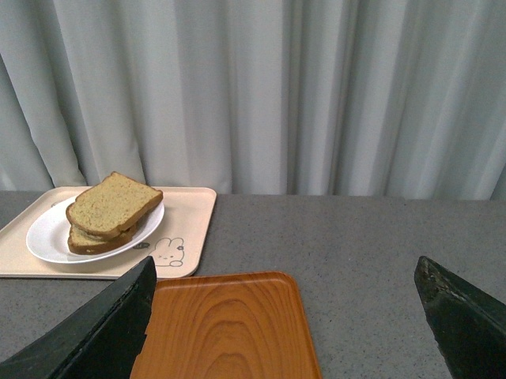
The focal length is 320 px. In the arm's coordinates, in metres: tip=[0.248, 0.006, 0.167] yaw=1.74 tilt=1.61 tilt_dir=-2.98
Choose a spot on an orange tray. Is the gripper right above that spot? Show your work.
Orange tray: pixel (238, 325)
Where the gripper would land: below the picture
Gap right in the picture: about -0.036 m
Gap up in the picture: about 0.202 m
Picture right, in the arm's axes = (cos(yaw), sin(yaw)) = (cos(1.74), sin(1.74)) = (-0.168, 0.986)
Picture up, in the arm's axes = (-sin(yaw), cos(yaw)) = (-0.986, -0.168)
Move = gap right * picture right + gap up * picture up = -0.036 * (-0.168, 0.986) + 0.202 * (-0.986, -0.168) = (-0.193, -0.069) m
Target = tip + move = (0.248, 0.006) + (-0.193, -0.069) = (0.055, -0.063) m
Distance to move = sqrt((-0.193)^2 + (-0.069)^2) = 0.205 m
Lined up (within 0.02 m)? 0.205 >= 0.02, so no
